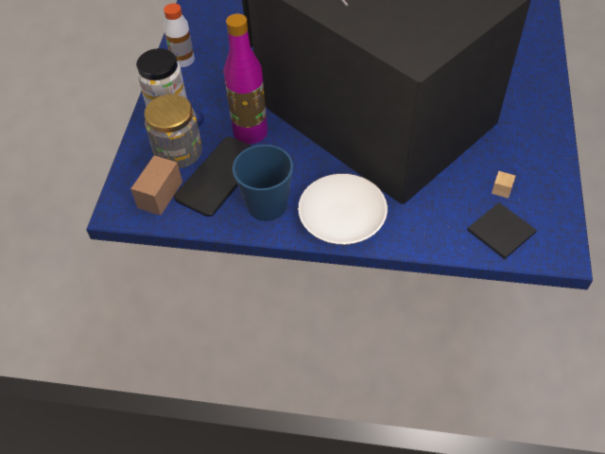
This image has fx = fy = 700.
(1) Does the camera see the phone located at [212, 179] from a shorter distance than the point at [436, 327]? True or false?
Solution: true
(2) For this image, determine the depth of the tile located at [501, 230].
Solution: 3 feet
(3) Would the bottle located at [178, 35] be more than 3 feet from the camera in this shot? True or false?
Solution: true
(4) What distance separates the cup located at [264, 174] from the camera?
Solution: 4 feet
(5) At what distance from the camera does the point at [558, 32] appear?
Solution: 4 feet
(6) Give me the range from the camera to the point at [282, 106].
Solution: 4 feet
